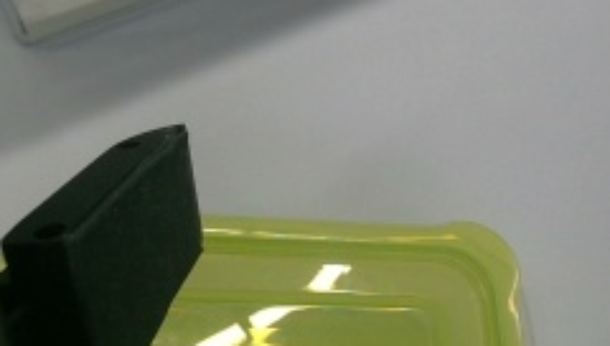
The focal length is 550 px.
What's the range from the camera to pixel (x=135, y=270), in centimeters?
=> Approx. 8.6cm
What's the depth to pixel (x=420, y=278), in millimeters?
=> Approx. 214mm
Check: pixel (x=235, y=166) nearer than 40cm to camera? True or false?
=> True
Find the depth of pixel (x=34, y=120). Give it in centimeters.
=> Approx. 24.3cm
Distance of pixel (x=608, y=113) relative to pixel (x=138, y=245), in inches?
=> Approx. 9.8in
